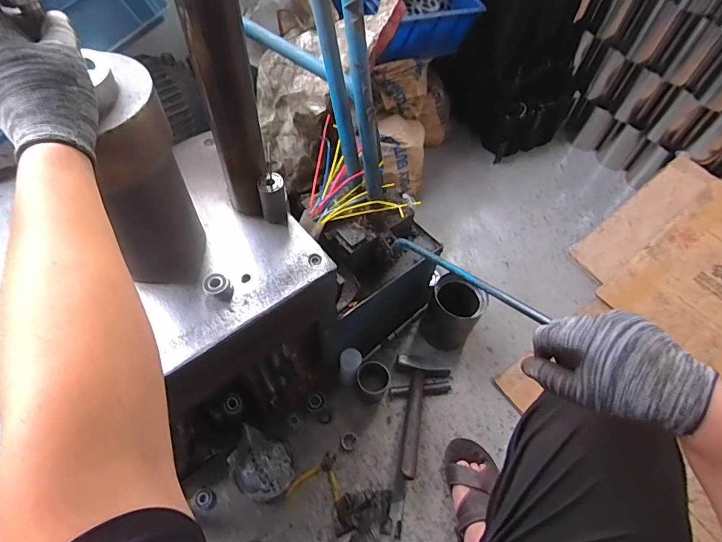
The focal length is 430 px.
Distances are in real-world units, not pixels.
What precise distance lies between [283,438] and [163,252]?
20.31 inches

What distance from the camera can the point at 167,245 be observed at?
551mm

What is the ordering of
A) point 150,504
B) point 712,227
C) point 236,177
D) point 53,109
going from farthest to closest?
point 712,227, point 236,177, point 53,109, point 150,504

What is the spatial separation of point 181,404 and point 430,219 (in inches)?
32.20

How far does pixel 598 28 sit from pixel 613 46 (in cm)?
7.9

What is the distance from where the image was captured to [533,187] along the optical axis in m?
1.385

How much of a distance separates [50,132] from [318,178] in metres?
0.498

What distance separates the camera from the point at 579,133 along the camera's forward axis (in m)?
1.492

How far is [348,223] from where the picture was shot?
79.0 cm

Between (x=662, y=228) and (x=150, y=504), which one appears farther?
(x=662, y=228)

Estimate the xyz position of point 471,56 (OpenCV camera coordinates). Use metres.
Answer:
(0.320, -0.623, 1.247)

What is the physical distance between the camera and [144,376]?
26.8 cm

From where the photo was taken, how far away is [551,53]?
1.320m

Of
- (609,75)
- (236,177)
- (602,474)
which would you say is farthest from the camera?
(609,75)

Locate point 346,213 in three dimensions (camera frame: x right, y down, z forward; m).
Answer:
(-0.027, -0.105, 0.783)

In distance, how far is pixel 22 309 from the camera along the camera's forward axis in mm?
250

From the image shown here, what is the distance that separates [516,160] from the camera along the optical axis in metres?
1.436

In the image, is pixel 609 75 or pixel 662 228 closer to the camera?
pixel 662 228

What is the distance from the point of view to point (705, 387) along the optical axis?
1.139 ft

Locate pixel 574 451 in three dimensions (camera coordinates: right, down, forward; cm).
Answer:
(23.9, 20.3, 48.6)

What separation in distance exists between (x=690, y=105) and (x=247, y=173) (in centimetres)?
124.5

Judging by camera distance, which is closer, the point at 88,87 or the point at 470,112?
the point at 88,87

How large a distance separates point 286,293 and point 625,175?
1.335m
